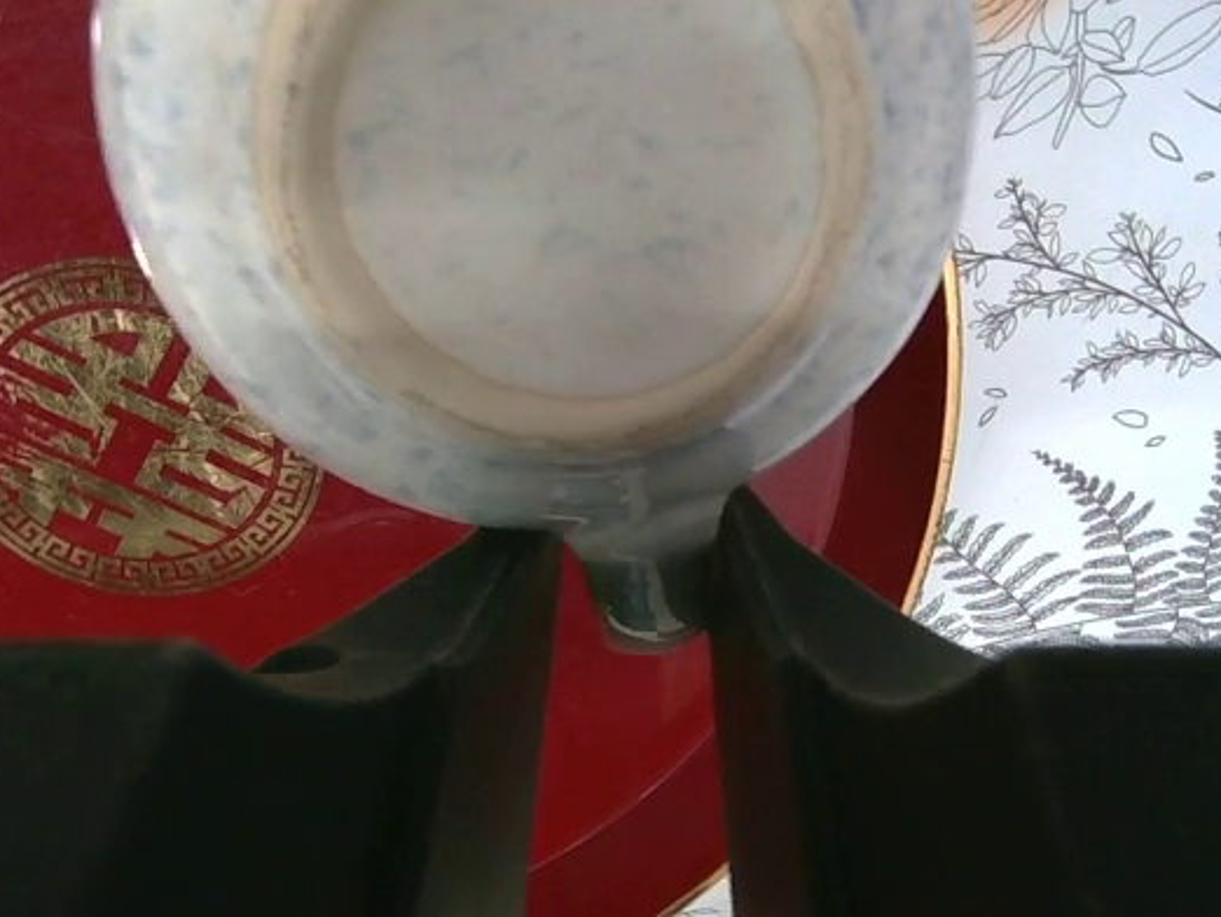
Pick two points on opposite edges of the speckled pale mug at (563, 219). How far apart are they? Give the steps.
Physical size ≈ 8.7 cm
Edges: (127, 219), (953, 219)
Size in pixels = 953 - 127 = 826 px
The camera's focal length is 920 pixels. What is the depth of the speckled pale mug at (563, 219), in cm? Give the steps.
Distance = focal length × physical size / size in pixels = 920 × 8.7 / 826 = 9.7 cm
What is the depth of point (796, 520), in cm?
19.4
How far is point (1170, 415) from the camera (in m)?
0.20
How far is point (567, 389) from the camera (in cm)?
10.0
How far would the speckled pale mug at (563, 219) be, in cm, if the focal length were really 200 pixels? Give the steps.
Distance = focal length × physical size / size in pixels = 200 × 8.7 / 826 = 2.1 cm
